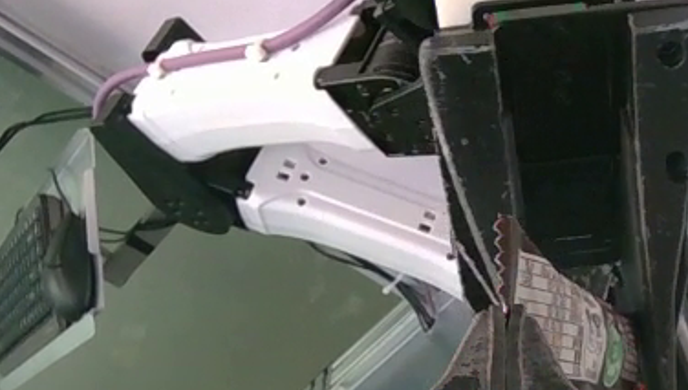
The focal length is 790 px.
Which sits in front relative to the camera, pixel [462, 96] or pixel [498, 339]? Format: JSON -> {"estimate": "pixel [498, 339]"}
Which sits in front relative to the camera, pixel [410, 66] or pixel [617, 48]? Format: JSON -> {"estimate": "pixel [617, 48]"}
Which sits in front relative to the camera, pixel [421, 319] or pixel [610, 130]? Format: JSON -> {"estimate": "pixel [610, 130]"}
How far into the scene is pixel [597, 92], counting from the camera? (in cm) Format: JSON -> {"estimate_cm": 23.1}
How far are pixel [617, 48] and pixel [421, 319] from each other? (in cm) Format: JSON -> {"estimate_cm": 67.6}
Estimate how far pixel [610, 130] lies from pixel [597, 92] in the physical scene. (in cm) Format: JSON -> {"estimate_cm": 1.5}
